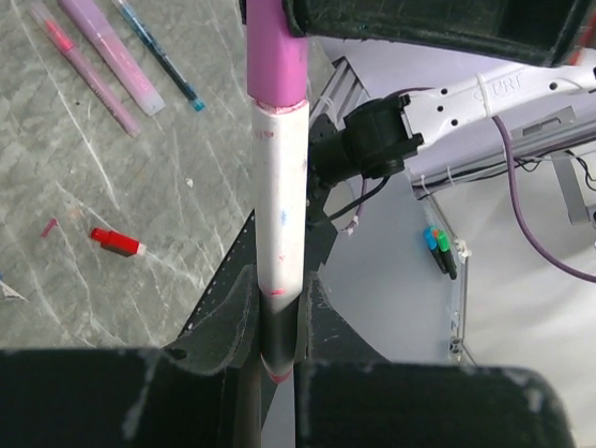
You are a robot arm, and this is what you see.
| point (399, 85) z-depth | 77 cm. |
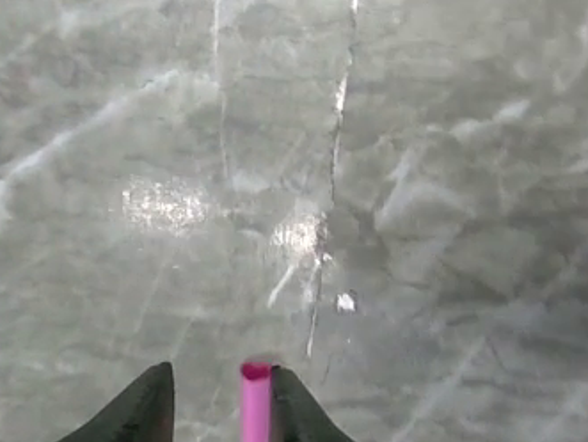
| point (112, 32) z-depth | 20 cm. |
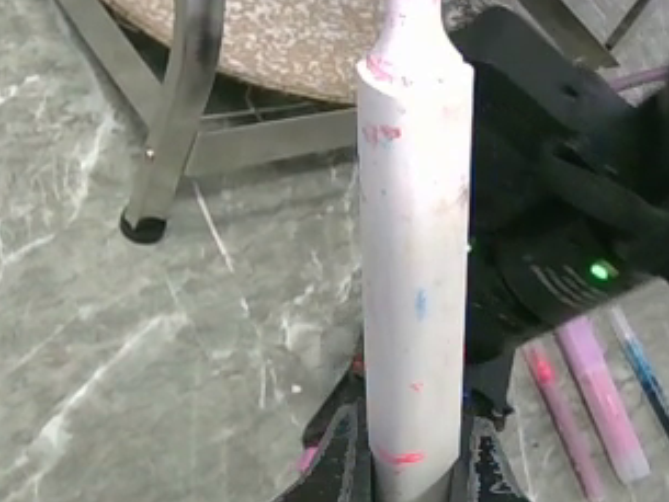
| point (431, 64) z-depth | 9 cm. |
